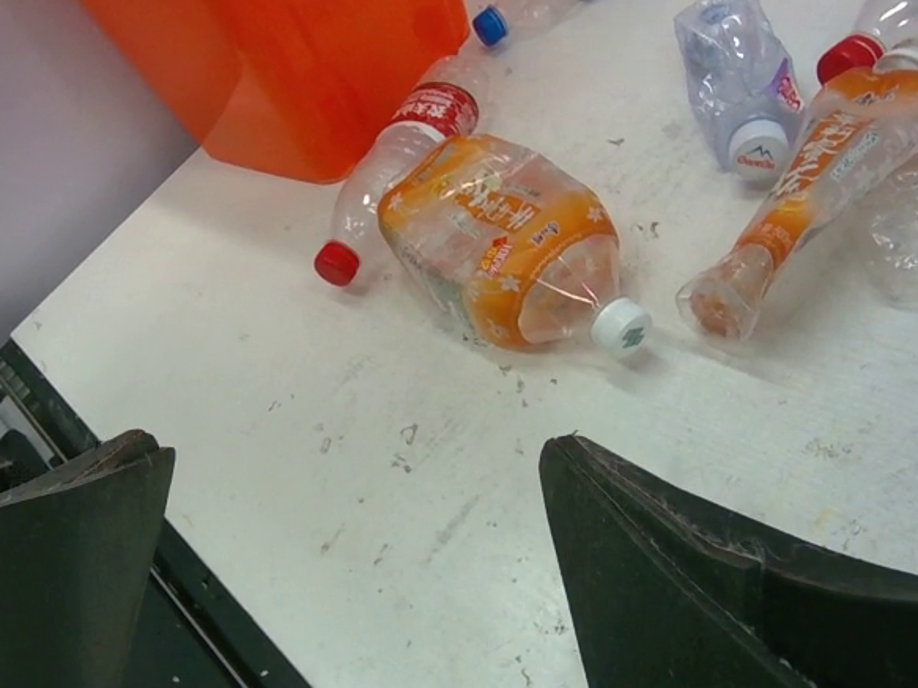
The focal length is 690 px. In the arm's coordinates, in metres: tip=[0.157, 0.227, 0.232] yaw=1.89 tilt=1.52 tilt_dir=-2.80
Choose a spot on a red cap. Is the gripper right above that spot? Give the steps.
Red cap: pixel (855, 54)
Spot straight below the gripper: (567, 674)
Gap right in the picture ~ 0.237 m
Gap up in the picture ~ 0.313 m
Picture right, in the arm's axes = (cos(yaw), sin(yaw)) = (cos(1.89), sin(1.89)) = (-0.314, 0.949)
Picture up, in the arm's axes = (-sin(yaw), cos(yaw)) = (-0.949, -0.314)
Move = gap right * picture right + gap up * picture up = 0.237 * (-0.314, 0.949) + 0.313 * (-0.949, -0.314) = (-0.371, 0.127) m
New position = tip + move = (0.157, 0.227) + (-0.371, 0.127) = (-0.214, 0.354) m
Length of the move = sqrt((-0.371)**2 + 0.127**2) = 0.392 m
Lined up (within 0.02 m)? 0.392 >= 0.02, so no
